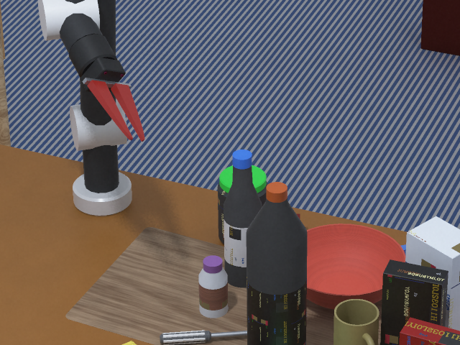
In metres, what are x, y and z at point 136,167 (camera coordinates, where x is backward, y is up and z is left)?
(-5.100, 0.014, 0.250)

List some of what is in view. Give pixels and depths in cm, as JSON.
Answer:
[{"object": "bowl", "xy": [348, 263], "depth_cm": 306.8}]

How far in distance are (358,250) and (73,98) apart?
2451 mm

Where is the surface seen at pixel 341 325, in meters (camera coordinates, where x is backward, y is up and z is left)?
(-2.789, -0.223, -0.163)

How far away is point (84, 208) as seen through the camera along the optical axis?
3.211 m

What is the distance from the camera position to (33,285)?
305.0cm

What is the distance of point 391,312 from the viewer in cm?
279.0

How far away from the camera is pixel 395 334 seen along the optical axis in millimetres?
2808

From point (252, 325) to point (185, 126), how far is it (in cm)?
249.0

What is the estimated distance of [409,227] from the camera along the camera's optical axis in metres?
4.845

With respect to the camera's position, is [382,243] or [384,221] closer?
[382,243]

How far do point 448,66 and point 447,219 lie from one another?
79.0 centimetres

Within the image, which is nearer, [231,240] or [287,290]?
[287,290]

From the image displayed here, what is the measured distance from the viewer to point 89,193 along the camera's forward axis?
3208mm

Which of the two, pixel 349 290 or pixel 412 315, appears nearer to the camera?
pixel 412 315

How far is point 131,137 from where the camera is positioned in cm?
279.5

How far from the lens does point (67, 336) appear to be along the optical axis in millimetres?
2938

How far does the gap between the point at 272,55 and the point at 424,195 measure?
0.842 m
